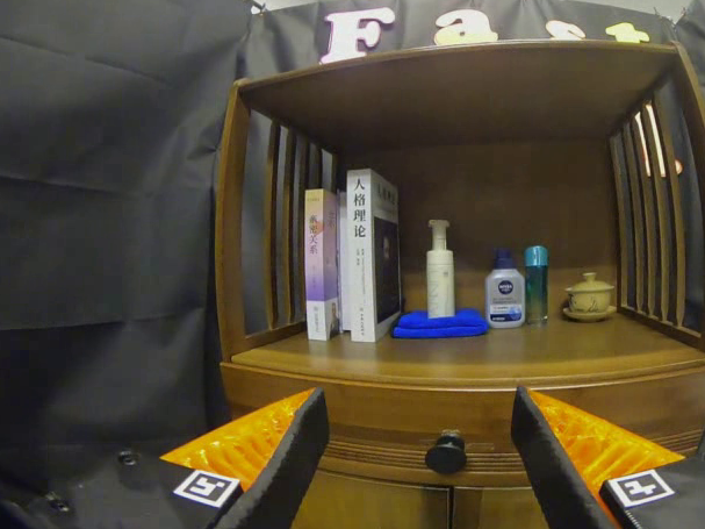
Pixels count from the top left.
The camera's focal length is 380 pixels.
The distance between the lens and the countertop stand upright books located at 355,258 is 51.4 cm.
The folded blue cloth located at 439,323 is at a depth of 52.0 cm.
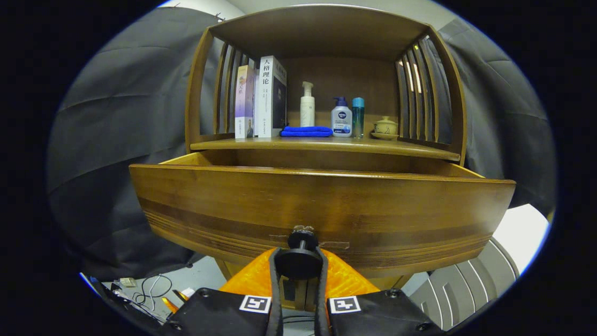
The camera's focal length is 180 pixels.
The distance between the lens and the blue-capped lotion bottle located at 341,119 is 47.8 cm.
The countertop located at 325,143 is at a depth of 27.3 cm.
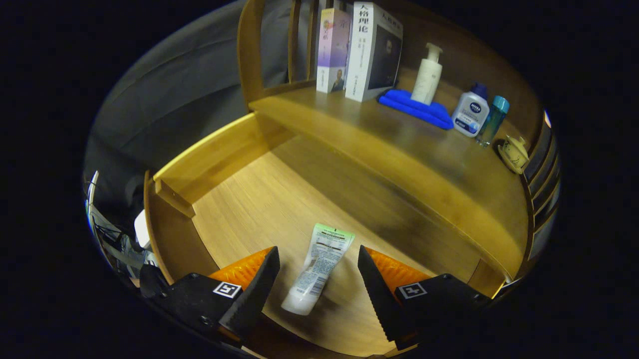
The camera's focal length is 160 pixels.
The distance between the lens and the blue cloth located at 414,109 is 21.2 cm.
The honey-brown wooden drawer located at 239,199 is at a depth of 24.1 cm.
